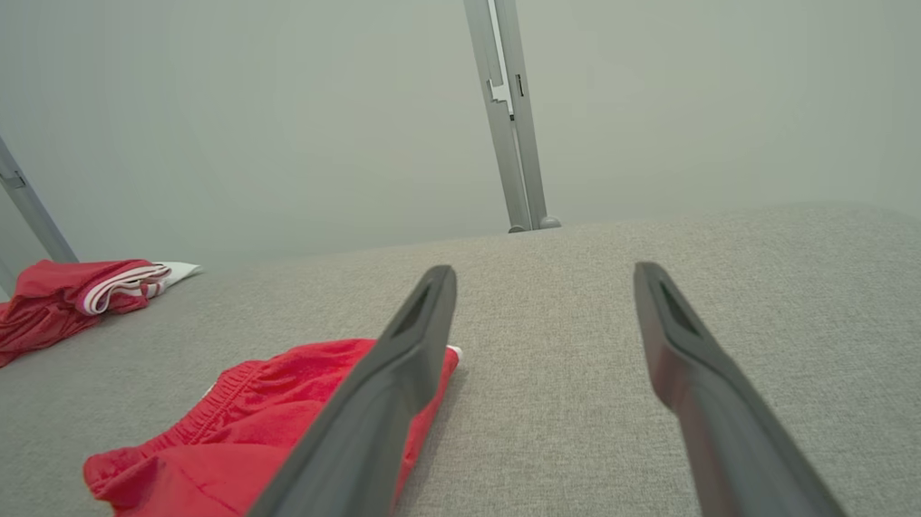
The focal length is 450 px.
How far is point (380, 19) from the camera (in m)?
0.71
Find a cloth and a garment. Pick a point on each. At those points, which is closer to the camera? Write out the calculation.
Cloth: at (67, 292), depth ≈ 44.1 cm
Garment: at (179, 484), depth ≈ 19.8 cm
Comparison: 19.8 < 44.1
Answer: garment
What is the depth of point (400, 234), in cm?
88.2
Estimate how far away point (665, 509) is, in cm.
21.0
